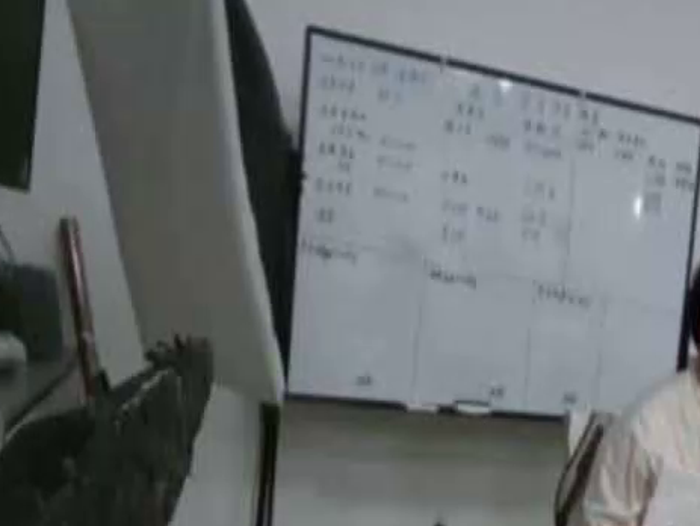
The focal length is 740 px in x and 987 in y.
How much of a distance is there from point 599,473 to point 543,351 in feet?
3.275

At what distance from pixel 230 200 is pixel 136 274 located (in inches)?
15.73

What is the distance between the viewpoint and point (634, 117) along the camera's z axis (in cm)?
269.0

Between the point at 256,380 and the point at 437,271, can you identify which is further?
the point at 437,271

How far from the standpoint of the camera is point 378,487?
280.0cm

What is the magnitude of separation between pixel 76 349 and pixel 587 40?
198.9 centimetres

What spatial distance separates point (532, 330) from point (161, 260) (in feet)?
4.888

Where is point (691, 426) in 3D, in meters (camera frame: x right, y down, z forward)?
(0.828, 0.294, 1.668)

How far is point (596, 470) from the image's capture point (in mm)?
1736

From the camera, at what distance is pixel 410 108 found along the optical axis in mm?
2565

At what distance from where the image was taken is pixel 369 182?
2556 mm

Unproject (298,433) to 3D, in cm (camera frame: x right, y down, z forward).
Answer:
(-18.4, 47.4, 274.7)

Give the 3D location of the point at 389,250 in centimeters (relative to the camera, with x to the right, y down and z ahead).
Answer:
(14.3, -3.2, 258.0)

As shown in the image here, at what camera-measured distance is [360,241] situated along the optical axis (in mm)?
2564

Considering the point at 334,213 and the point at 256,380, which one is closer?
the point at 256,380

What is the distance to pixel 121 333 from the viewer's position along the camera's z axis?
264.0cm

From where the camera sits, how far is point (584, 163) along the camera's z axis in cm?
266.5

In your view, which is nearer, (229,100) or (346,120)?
(229,100)

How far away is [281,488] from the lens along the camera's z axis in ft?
9.006

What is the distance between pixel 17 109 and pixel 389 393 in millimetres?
1515

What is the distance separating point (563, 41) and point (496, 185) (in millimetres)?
513
